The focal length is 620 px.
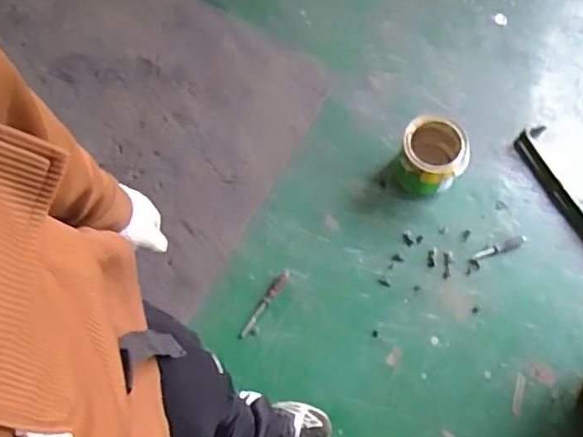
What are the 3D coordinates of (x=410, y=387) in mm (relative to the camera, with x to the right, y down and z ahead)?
(280, 398, 1431)

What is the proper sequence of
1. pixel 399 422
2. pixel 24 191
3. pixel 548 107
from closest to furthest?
pixel 24 191, pixel 399 422, pixel 548 107

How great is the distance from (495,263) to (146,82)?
1056mm

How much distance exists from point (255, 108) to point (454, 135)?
542 mm

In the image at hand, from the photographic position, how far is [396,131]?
1.659 m

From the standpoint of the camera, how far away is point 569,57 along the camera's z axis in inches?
68.92

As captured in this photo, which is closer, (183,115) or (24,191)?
(24,191)

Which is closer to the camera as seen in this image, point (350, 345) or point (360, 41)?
point (350, 345)

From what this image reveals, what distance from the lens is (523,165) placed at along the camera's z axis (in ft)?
5.461

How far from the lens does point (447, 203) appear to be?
1605mm

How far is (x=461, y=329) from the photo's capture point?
4.845 ft

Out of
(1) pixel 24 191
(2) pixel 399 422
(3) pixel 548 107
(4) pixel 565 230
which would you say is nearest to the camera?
(1) pixel 24 191

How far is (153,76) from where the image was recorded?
68.49 inches

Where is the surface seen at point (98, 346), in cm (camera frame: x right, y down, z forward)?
(-13.3, 8.8, 43.0)

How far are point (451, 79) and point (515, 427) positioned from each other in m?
0.953

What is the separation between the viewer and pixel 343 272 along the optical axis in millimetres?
1544

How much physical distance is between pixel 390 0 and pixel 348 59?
0.814ft

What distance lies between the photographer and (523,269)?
1522 mm

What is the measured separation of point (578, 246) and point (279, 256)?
30.16 inches

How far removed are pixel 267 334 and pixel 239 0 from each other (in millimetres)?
996

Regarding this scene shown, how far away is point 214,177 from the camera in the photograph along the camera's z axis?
1.615m

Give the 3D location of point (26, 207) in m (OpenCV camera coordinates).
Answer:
(-0.125, -0.005, 0.298)

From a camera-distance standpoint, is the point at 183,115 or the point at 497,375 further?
the point at 183,115
